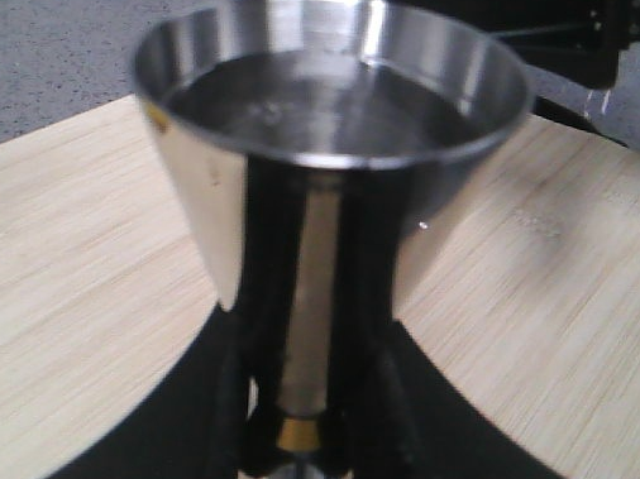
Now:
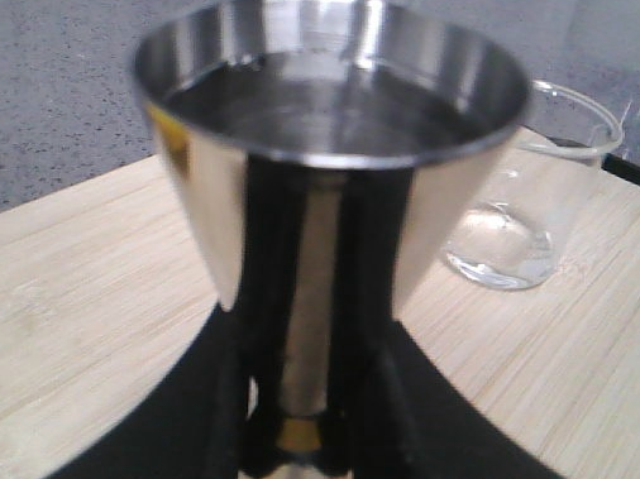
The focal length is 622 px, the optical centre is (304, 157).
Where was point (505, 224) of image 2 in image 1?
hidden
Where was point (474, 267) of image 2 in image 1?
hidden
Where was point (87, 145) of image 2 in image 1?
[47, 101]
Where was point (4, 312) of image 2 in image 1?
out of view
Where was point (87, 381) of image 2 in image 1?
[29, 284]
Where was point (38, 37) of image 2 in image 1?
[8, 6]
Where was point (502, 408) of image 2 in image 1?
hidden
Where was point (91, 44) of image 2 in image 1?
[57, 10]
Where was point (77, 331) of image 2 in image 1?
[23, 248]
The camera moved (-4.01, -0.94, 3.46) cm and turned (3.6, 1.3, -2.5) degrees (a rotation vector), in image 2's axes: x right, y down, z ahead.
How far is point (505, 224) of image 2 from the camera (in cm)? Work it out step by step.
Match in image 1: hidden, so can't triangulate
Estimated depth: about 25.4 cm
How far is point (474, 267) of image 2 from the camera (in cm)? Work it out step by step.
Match in image 1: hidden, so can't triangulate
Estimated depth: about 23.0 cm
